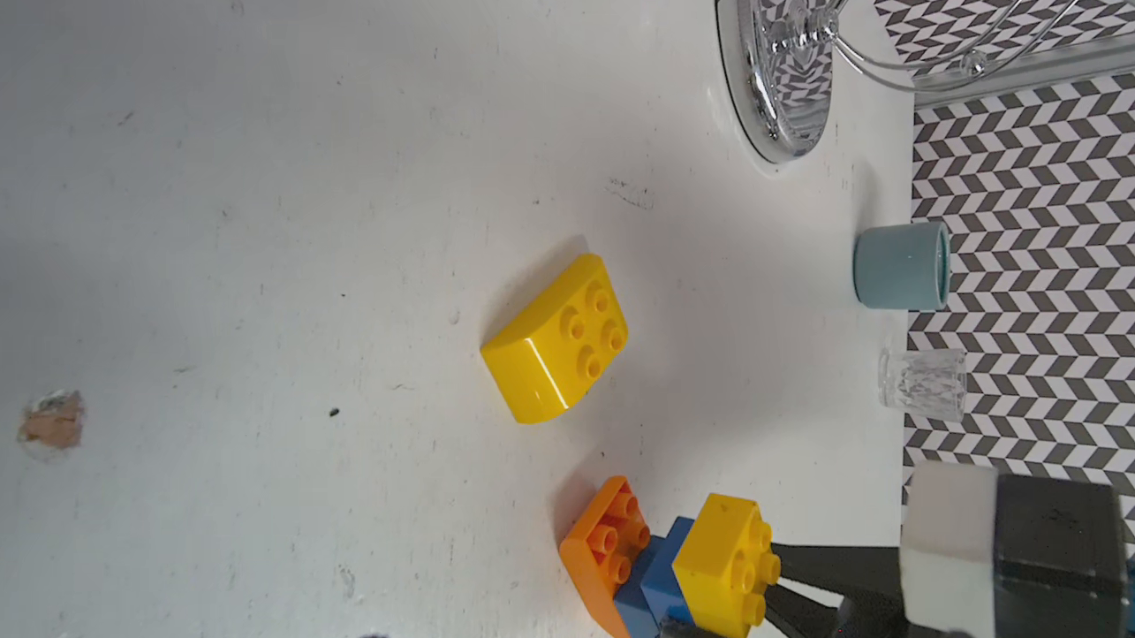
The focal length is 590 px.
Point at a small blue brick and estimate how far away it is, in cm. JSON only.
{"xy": [662, 591], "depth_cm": 22.6}
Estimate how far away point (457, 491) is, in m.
0.203
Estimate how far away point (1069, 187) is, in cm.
71.2
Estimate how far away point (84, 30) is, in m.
0.125
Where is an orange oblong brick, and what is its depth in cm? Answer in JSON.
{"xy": [609, 535], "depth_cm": 24.3}
